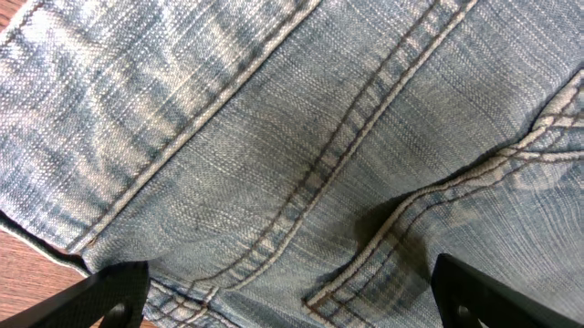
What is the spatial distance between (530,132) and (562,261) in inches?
2.36

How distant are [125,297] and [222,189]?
4.0 centimetres

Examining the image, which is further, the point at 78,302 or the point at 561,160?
the point at 561,160

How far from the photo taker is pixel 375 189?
9.8 centimetres

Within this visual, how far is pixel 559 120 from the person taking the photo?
0.095 m

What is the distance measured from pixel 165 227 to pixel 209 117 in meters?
0.037

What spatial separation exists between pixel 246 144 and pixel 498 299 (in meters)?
0.073

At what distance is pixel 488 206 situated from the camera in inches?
4.06

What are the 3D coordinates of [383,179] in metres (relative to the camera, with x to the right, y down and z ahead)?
(0.030, 0.005, 0.097)

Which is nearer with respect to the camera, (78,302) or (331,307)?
(78,302)

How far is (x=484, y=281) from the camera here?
73 millimetres

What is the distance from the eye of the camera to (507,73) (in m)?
0.089

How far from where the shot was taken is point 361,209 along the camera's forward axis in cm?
10.0

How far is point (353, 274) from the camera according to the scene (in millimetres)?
107

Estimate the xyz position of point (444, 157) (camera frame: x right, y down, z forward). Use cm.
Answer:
(4.9, -0.2, 9.6)

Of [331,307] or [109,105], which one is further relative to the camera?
[331,307]

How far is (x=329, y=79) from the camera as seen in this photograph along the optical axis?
8.4 cm

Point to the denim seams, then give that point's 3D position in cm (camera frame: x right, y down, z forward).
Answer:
[338,155], at (1.4, -0.3, 9.0)
